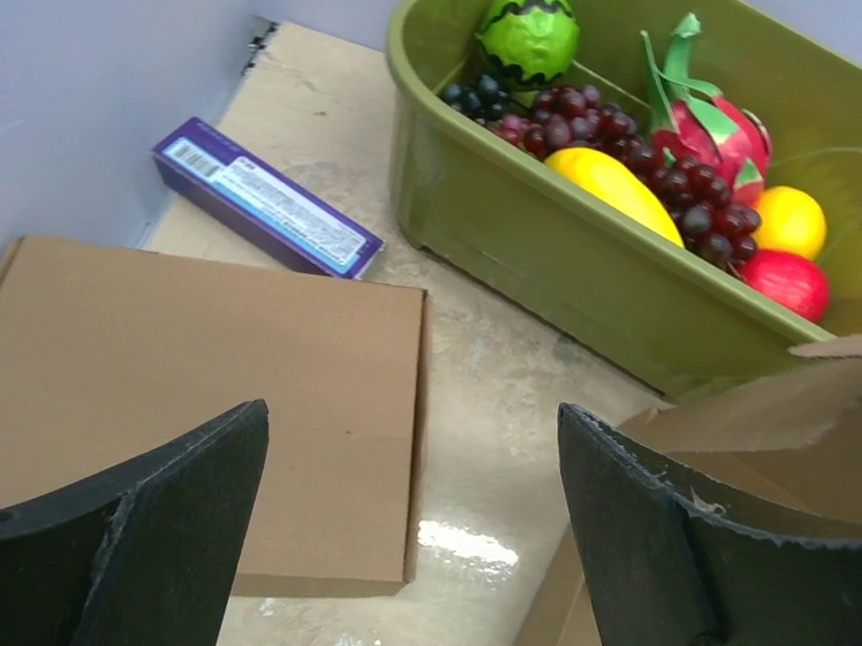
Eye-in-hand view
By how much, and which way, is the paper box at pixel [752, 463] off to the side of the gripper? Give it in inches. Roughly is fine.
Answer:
Around 5 inches right.
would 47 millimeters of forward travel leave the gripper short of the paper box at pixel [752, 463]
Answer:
no
